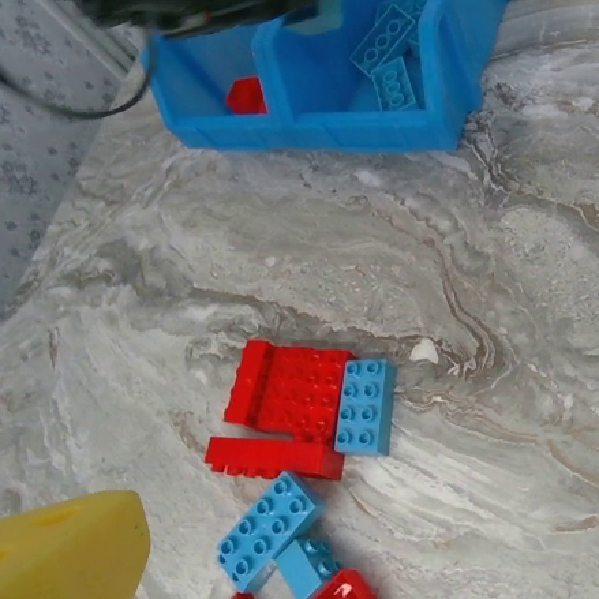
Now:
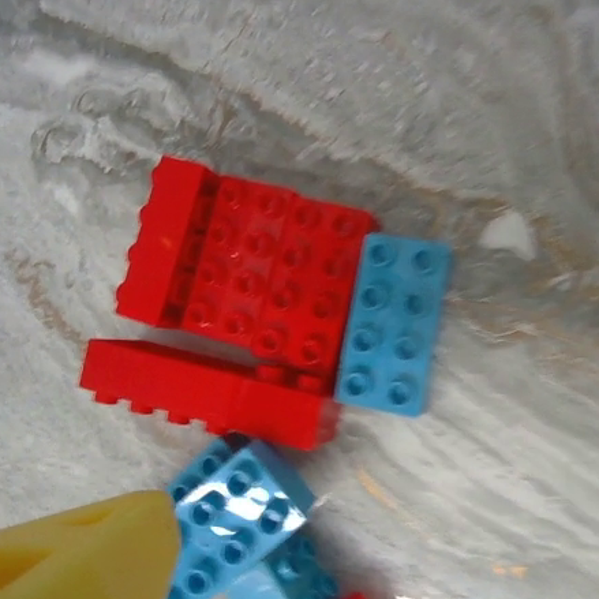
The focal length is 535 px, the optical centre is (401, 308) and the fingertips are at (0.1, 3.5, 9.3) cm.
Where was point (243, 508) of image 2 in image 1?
[283, 503]
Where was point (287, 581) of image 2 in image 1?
[310, 554]
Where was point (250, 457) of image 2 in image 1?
[286, 475]
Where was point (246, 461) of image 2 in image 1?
[284, 478]
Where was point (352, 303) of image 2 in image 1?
[341, 397]
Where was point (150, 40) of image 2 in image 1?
[245, 290]
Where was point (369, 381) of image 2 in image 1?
[349, 434]
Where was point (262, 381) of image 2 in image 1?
[295, 441]
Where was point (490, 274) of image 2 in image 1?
[417, 374]
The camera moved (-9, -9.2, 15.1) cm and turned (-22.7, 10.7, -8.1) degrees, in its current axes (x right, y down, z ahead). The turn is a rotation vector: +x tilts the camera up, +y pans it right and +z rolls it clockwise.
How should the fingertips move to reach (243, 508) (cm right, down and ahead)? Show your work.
In image 1: (283, 503)
Lens distortion: small
With the camera's turn undone = (283, 503) rotated by (22.7, -10.7, 8.1) degrees = (170, 262)
Disparity in y = 262 - 508 = -246 px
Pixels from centre = 262 - 308 = -46 px
Depth = (focal length * move down - pixels from centre * move ahead) / disparity = (535 * (-9.2) - (-46) * 15.1) / (-246) = (-4922 - (-694.6)) / (-246) = -4227.4 / (-246) = 17.2 cm
Right of the camera = (x - centre x) * depth / focal length = (243 - 401) * 17.2 / 535 = -5.1 cm
Down from the camera = (y - centre y) * depth / focal length = (508 - 308) * 17.2 / 535 = 6.4 cm
Offset = (right, down, depth) - fingertips = (-5.1, 6.4, 17.2) - (0.1, 3.5, 9.3) = (-5.2, 2.9, 7.9) cm
Is that point where the fingertips would close? no
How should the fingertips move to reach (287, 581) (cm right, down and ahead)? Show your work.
In image 1: (310, 554)
Lens distortion: small
With the camera's turn undone = (310, 554) rotated by (22.7, -10.7, 8.1) degrees = (196, 312)
Disparity in y = 312 - 581 = -269 px
Pixels from centre = 312 - 308 = 4 px
Depth = (focal length * move down - pixels from centre * move ahead) / disparity = (535 * (-9.2) - 4 * 15.1) / (-269) = (-4922 - 60.4) / (-269) = -4982.4 / (-269) = 18.5 cm
Right of the camera = (x - centre x) * depth / focal length = (287 - 401) * 18.5 / 535 = -3.9 cm
Down from the camera = (y - centre y) * depth / focal length = (581 - 308) * 18.5 / 535 = 9.4 cm
Offset = (right, down, depth) - fingertips = (-3.9, 9.4, 18.5) - (0.1, 3.5, 9.3) = (-4.0, 5.9, 9.2) cm
Is that point where the fingertips would close? no
